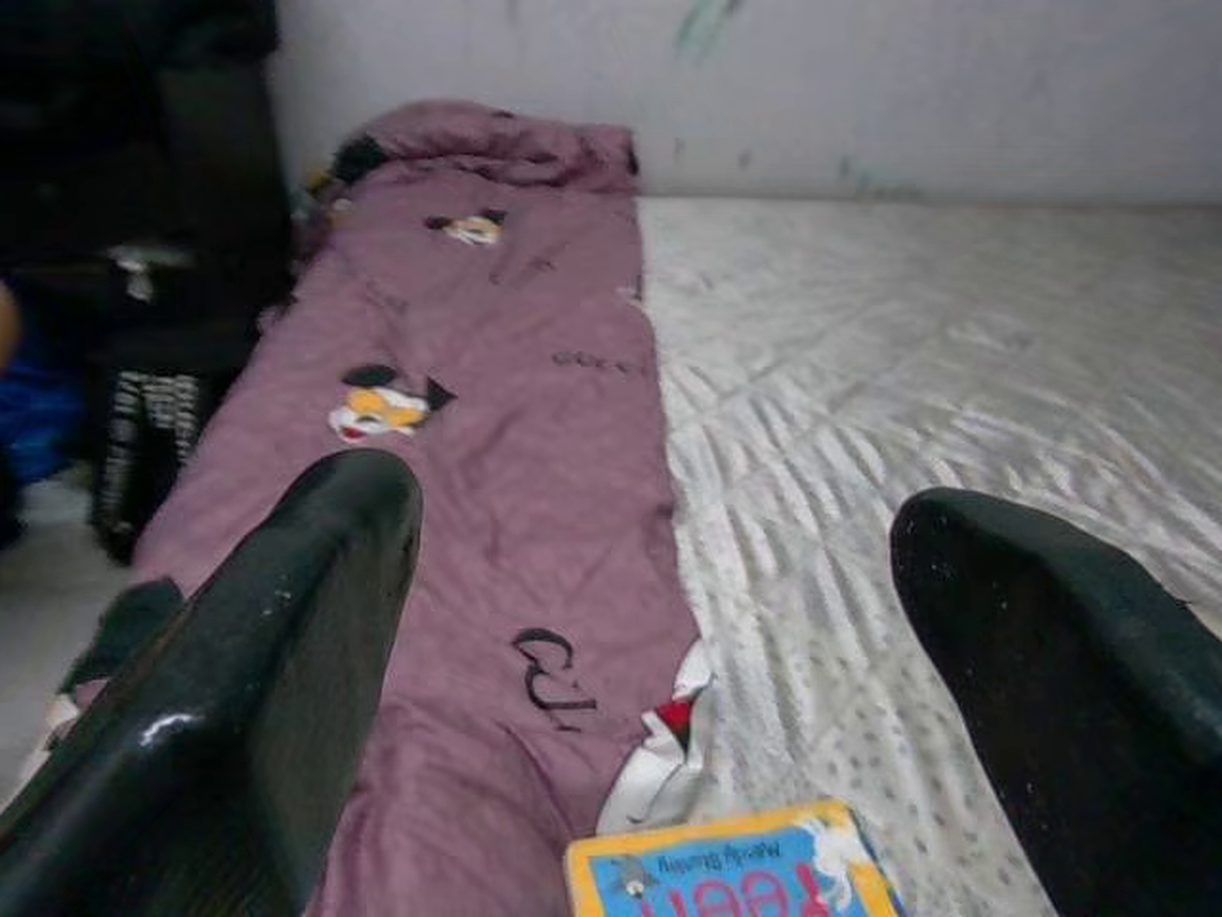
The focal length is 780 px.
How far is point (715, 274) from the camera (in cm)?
108.8
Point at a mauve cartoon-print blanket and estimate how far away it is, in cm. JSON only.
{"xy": [464, 333], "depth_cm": 85.3}
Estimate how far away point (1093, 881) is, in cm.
6.8
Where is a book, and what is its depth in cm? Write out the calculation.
Location: (799, 860)
Edge pixels: (566, 857), (873, 857)
Apparent size = 873 − 566 = 307 px
Actual size ≈ 16.4 cm
Depth = focal length × actual size / apparent size = 780 × 16.4 / 307 = 41.7 cm
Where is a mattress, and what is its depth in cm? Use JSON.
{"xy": [863, 354], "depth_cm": 90.2}
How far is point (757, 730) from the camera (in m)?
0.483
